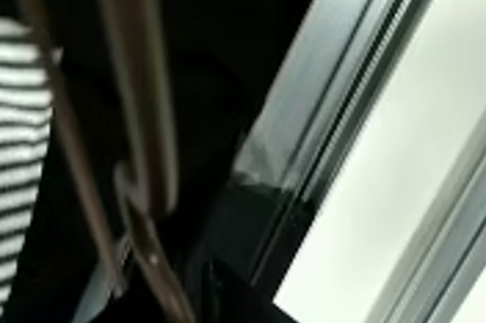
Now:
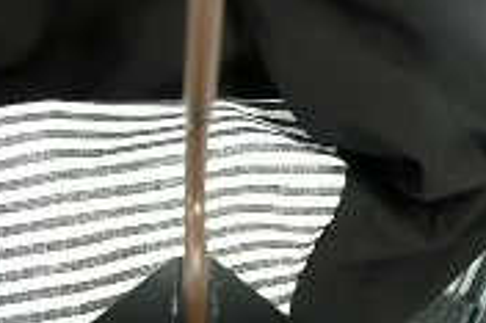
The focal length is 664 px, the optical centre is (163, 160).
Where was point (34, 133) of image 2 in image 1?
out of view
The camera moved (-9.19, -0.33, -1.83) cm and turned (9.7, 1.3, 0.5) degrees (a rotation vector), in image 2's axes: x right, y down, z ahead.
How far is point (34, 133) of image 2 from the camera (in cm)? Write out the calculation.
In image 1: out of view, so can't triangulate
Depth ~ 23.8 cm
